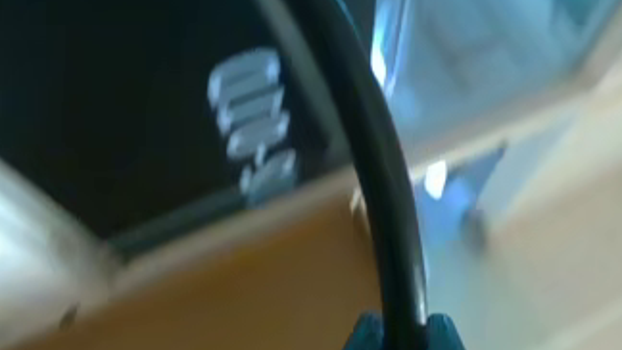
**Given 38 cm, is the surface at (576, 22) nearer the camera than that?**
No

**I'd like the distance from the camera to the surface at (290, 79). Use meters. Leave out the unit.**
0.764

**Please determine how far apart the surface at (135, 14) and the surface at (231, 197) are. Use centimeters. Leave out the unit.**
43.2

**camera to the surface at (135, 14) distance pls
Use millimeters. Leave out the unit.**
580

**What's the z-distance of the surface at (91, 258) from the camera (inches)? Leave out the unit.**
36.7

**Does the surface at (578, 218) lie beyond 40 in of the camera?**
Yes

